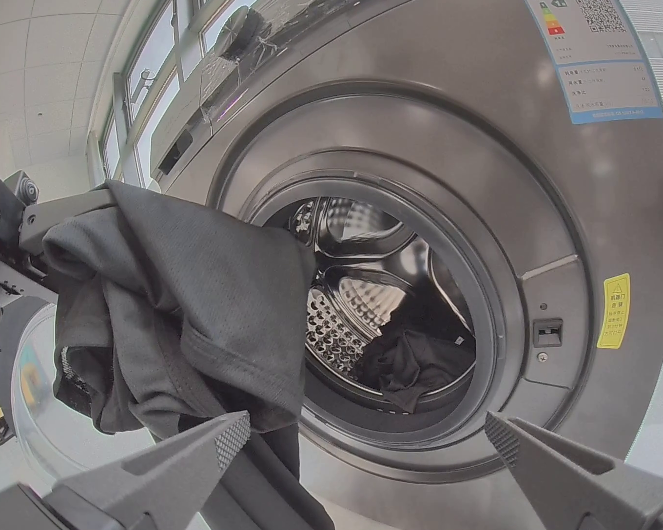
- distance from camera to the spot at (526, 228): 13 cm.
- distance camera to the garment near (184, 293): 10 cm.
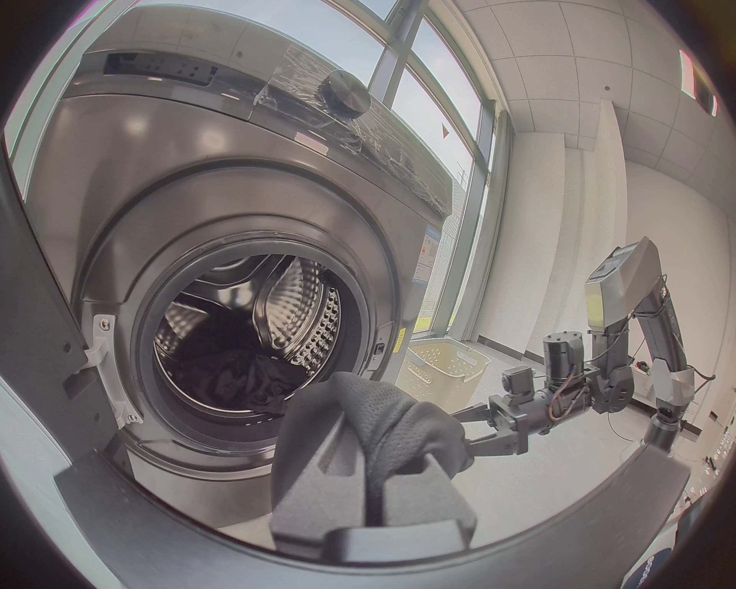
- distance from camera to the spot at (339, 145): 19 cm.
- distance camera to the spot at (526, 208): 180 cm.
